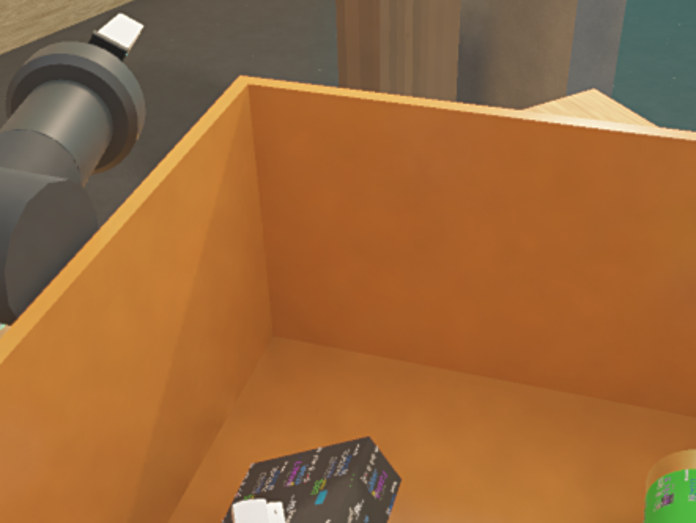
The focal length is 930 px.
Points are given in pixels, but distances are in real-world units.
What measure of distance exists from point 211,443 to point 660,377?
12.33 inches

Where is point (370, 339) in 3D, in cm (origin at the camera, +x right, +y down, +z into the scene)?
(1.7, 5.9, 70.1)

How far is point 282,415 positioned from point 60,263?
0.253 metres

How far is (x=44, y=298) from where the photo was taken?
0.429 m

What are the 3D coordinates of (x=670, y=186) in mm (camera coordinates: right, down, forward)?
(193, -45, 551)

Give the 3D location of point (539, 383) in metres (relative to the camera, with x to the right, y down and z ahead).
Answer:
(0.140, 0.089, 0.675)

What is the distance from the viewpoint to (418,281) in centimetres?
65.3

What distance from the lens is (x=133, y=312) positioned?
0.501 meters

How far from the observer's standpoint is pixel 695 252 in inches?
22.51

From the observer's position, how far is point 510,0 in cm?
169.7

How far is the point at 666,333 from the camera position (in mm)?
614

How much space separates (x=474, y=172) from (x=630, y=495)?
23.2cm

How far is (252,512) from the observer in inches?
19.83

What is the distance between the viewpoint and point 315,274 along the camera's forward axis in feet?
2.228

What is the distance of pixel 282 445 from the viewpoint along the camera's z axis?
0.641 m
